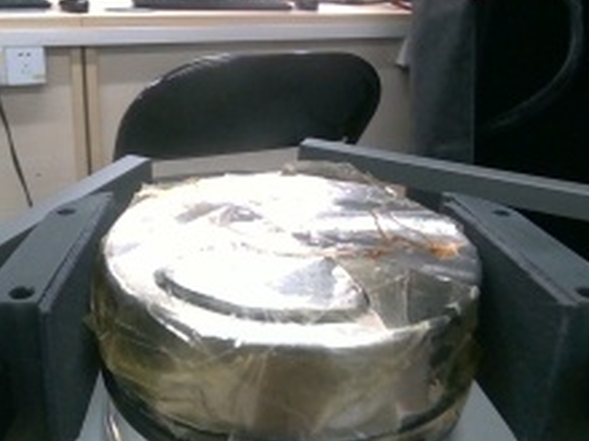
Estimate depth: the spot at 44,46. [m] A rough figure will do. Return JSON.
=> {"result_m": 1.3}
Tell me the distance from the camera to the spot at 475,81. [m] A rough figure will do. Return JSON.
=> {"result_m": 1.4}
Let me know whether the spot at 475,22 is farther from the camera than 0.7 m. Return JSON.
=> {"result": true}
Quick sanity check: the silver lid seen at 282,279 more than 0.17 m out from the camera? Return JSON.
=> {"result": false}
how much farther is the spot at 437,68 compared to the spot at 319,402
[m] A rough figure will do. Return JSON.
=> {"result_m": 1.3}
Distance of the spot at 194,354 from camera < 0.1 m? Return JSON.
=> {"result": true}
distance from camera to the spot at 432,60 in m? A rough figure will do. Return JSON.
=> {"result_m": 1.4}
